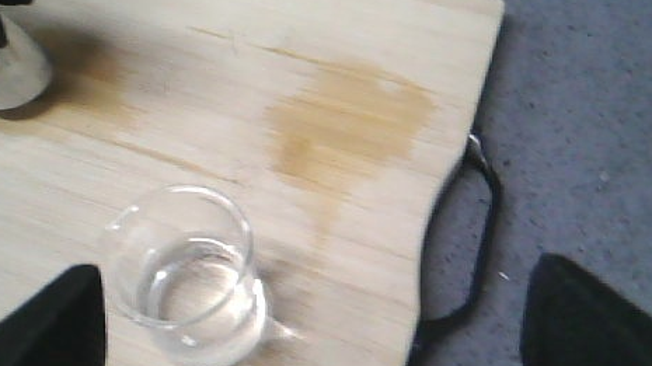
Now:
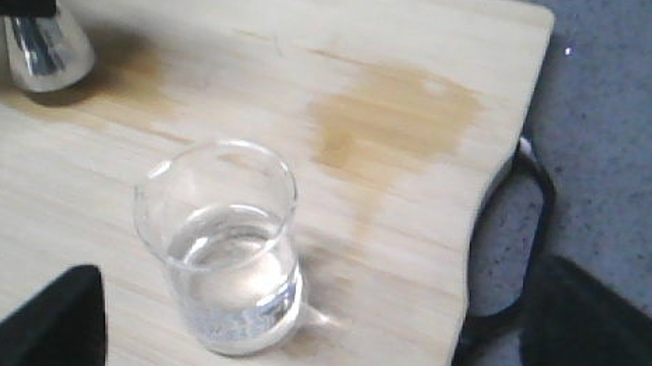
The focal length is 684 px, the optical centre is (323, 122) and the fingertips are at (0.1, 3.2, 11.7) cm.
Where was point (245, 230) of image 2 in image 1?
[209, 252]
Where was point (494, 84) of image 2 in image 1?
[445, 81]
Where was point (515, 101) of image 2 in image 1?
[465, 99]
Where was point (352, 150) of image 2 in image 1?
[310, 157]
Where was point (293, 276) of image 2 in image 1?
[256, 295]
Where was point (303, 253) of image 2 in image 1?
[266, 266]
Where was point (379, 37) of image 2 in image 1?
[333, 31]
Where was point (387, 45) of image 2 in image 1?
[342, 40]
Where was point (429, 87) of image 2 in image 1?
[383, 86]
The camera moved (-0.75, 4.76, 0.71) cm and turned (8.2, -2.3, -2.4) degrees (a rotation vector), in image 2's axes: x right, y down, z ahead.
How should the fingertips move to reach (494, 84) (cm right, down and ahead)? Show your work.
In image 1: (445, 81)
Lens distortion: small
With the camera's turn undone = (445, 81) rotated by (-8.2, 2.3, 2.4) degrees = (473, 185)
Shift in y = 185 - 84 = 101 px
Pixels from centre = 185 - 122 = 63 px
Depth = (focal length * move down - pixels from centre * move ahead) / shift = (684 * 4.76 - 63 * 0.71) / 101 = (3255.84 - 44.73) / 101 = 3211.11 / 101 = 31.8 cm
Right of the camera = (x - centre x) * depth / focal length = (494 - 323) * 31.8 / 684 = 8.0 cm
Down from the camera = (y - centre y) * depth / focal length = (84 - 122) * 31.8 / 684 = -1.8 cm
From the fingertips = (right, down, depth) - fingertips = (8.0, -1.8, 31.8) - (0.1, 3.2, 11.7) = (7.9, -5.0, 20.1) cm
If I closed now, would that point be between the fingertips? no
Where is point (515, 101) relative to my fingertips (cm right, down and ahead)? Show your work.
In image 1: (465, 99)
Lens distortion: small
With the camera's turn undone = (465, 99) rotated by (-8.2, 2.3, 2.4) degrees = (494, 204)
Shift in y = 204 - 101 = 103 px
Pixels from centre = 204 - 122 = 82 px
Depth = (focal length * move down - pixels from centre * move ahead) / shift = (684 * 4.76 - 82 * 0.71) / 103 = (3255.84 - 58.22) / 103 = 3197.62 / 103 = 31.0 cm
Right of the camera = (x - centre x) * depth / focal length = (515 - 323) * 31.0 / 684 = 8.7 cm
Down from the camera = (y - centre y) * depth / focal length = (101 - 122) * 31.0 / 684 = -1.0 cm
From the fingertips = (right, down, depth) - fingertips = (8.7, -1.0, 31.0) - (0.1, 3.2, 11.7) = (8.6, -4.2, 19.3) cm
If I closed now, would that point be between the fingertips? no
